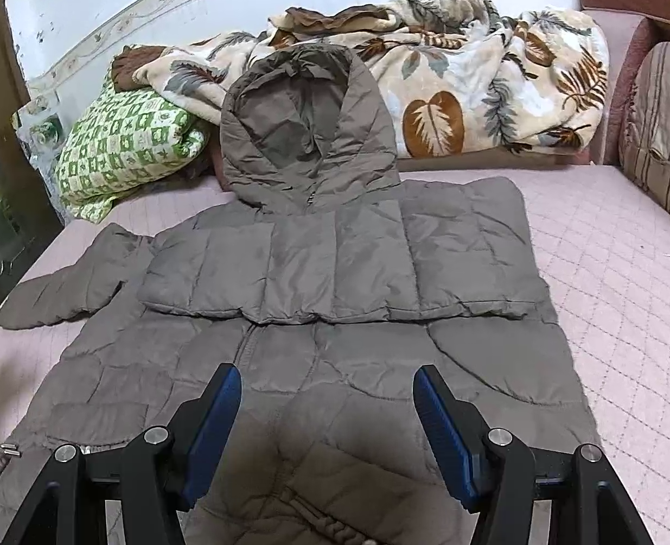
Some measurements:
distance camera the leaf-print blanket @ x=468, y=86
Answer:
46.7 cm
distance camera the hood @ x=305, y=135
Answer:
52.0 cm
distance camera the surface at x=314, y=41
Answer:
56.5 cm
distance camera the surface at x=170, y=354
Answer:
27.4 cm
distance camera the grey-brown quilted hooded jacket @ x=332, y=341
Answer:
26.1 cm
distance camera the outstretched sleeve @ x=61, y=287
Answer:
43.1 cm
